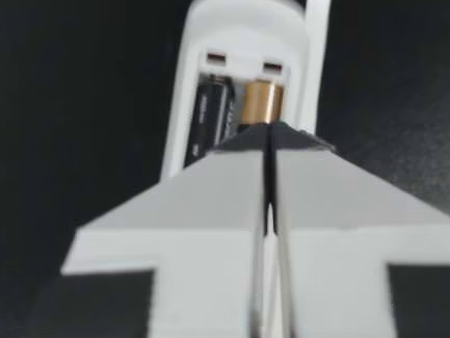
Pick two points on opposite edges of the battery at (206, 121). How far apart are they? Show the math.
Physical size ≈ 1.4 cm
Edge pixels: (191, 119), (231, 125)
Size in the image = √((231 - 191)² + (125 - 119)²) = 40 px
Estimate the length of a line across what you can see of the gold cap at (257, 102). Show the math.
Physical size ≈ 1.4 cm
Edge pixels: (242, 101), (281, 105)
Size in the image = √((281 - 242)² + (105 - 101)²) = 39 px
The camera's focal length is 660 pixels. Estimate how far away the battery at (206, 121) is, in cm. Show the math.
Depth = focal length × physical size / size in the image = 660 × 1.4 / 40 = 23.1 cm
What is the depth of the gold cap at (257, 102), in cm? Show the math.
Depth = focal length × physical size / size in the image = 660 × 1.4 / 39 = 23.7 cm
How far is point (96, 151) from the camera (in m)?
0.248
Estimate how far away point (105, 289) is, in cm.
6.0
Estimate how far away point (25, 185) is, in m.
0.244
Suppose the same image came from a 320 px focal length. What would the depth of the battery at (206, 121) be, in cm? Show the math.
Depth = focal length × physical size / size in the image = 320 × 1.4 / 40 = 11.2 cm
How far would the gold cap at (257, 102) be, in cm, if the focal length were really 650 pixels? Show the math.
Depth = focal length × physical size / size in the image = 650 × 1.4 / 39 = 23.3 cm
